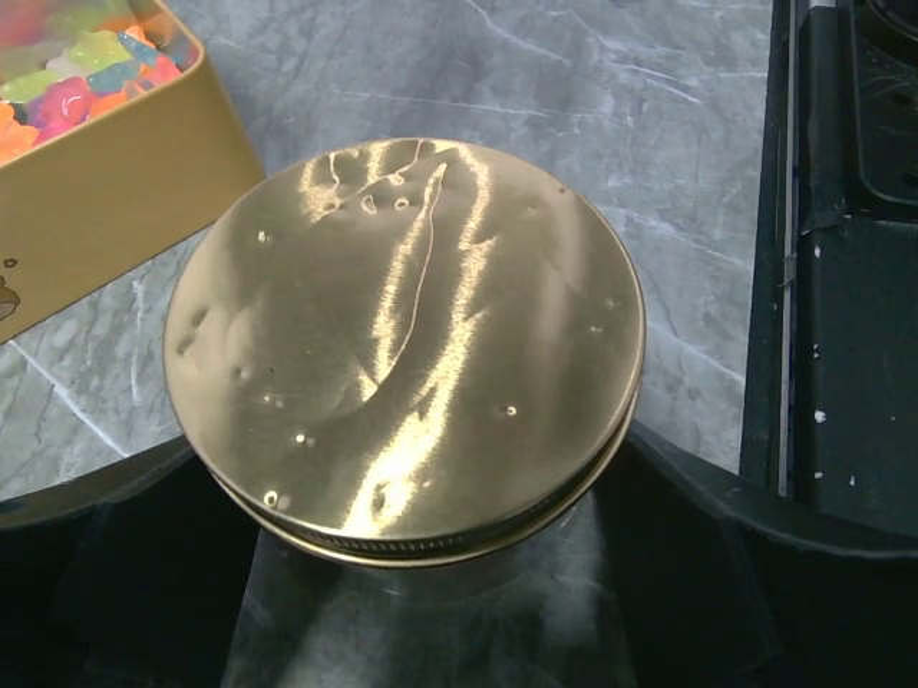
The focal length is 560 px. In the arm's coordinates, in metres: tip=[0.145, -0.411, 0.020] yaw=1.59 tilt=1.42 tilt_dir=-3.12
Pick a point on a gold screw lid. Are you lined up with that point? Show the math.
Gold screw lid: pixel (409, 346)
Spot straight below the gripper: (434, 414)
Gap right in the image ≈ 0.003 m
Gap up in the image ≈ -0.017 m (as if seen from straight overhead; perspective puts the point's pixel above the landing spot)
Image right, in the arm's axes = (cos(yaw), sin(yaw)) = (cos(1.59), sin(1.59)) = (-0.019, 1.000)
Image up, in the arm's axes = (-sin(yaw), cos(yaw)) = (-1.000, -0.019)
Move = gap right × image right + gap up × image up = 0.003 × (-0.019, 1.000) + (-0.017) × (-1.000, -0.019) = (0.017, 0.003) m
Target = tip + move = (0.145, -0.411) + (0.017, 0.003) = (0.162, -0.408) m
Length of the move = √(0.017² + 0.003²) = 0.017 m
Lined up (within 0.02 m)? 0.017 < 0.02, so yes
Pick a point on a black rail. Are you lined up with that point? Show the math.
Black rail: pixel (846, 287)
Spot straight below the gripper: (434, 414)
Gap right in the image ≈ 0.125 m
Gap up in the image ≈ 0.043 m
Image right, in the arm's axes = (cos(yaw), sin(yaw)) = (cos(1.59), sin(1.59)) = (-0.019, 1.000)
Image up, in the arm's axes = (-sin(yaw), cos(yaw)) = (-1.000, -0.019)
Move = gap right × image right + gap up × image up = 0.125 × (-0.019, 1.000) + 0.043 × (-1.000, -0.019) = (-0.045, 0.124) m
Target = tip + move = (0.145, -0.411) + (-0.045, 0.124) = (0.100, -0.287) m
Length of the move = √((-0.045)² + 0.124²) = 0.132 m
Lined up (within 0.02 m)? 0.132 ≥ 0.02, so no
